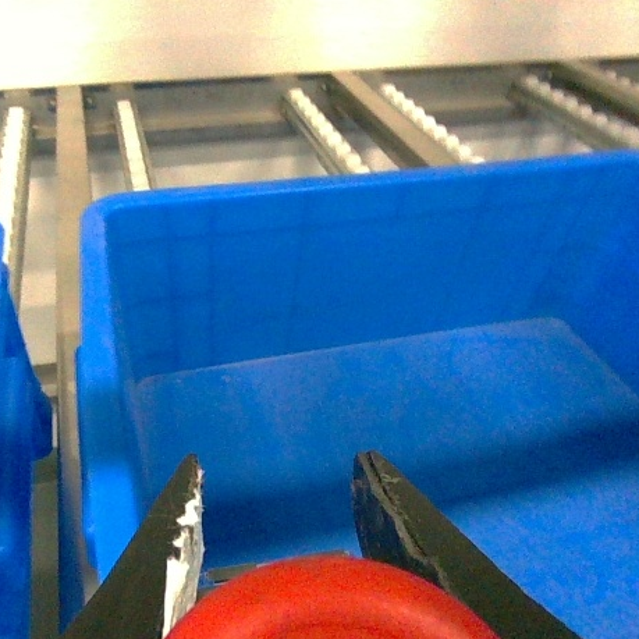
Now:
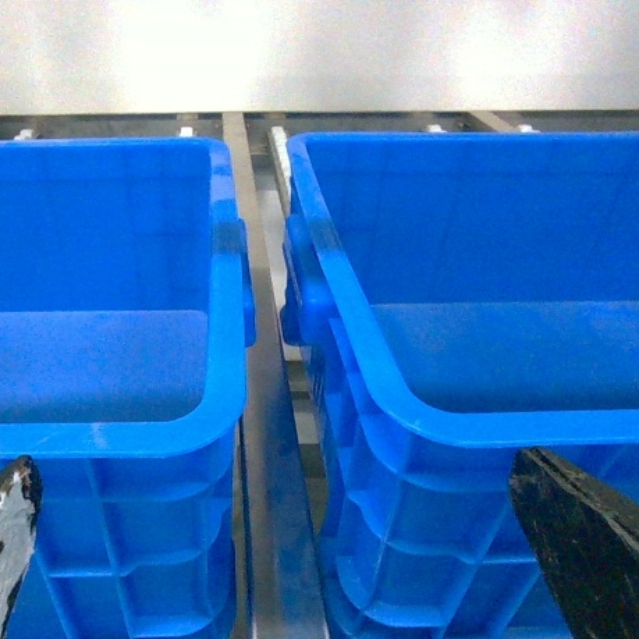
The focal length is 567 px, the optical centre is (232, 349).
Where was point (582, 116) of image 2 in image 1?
[446, 70]
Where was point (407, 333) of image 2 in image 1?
[262, 400]
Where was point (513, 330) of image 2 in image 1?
[376, 380]
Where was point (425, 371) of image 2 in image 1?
[282, 451]
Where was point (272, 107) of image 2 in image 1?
[117, 76]
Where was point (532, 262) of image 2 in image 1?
[392, 301]
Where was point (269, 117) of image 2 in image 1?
[114, 89]
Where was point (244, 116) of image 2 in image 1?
[83, 91]
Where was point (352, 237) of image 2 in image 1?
[187, 303]
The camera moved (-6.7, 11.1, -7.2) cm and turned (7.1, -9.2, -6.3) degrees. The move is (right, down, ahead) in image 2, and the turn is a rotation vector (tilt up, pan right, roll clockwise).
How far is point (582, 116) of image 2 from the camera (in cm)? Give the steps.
Same point in image 1: (446, 70)
Lens distortion: small
With the camera's turn undone = (446, 70) rotated by (-7.1, 9.2, 6.3) degrees = (571, 165)
Shift in y = 165 - 116 = 49 px
Pixels from centre = 165 - 349 = -184 px
Depth = (focal length * move down - pixels from centre * move ahead) / shift = (567 * 11.1 - (-184) * (-7.2)) / 49 = (6293.7 - 1324.8) / 49 = 4968.9 / 49 = 101.4 cm
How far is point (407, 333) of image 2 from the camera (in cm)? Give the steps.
Same point in image 1: (262, 400)
Lens distortion: small
With the camera's turn undone = (262, 400) rotated by (-7.1, 9.2, 6.3) degrees = (346, 482)
Shift in y = 482 - 333 = 149 px
Pixels from centre = 482 - 349 = 133 px
Depth = (focal length * move down - pixels from centre * move ahead) / shift = (567 * 11.1 - 133 * (-7.2)) / 149 = (6293.7 - (-957.6)) / 149 = 7251.3 / 149 = 48.7 cm
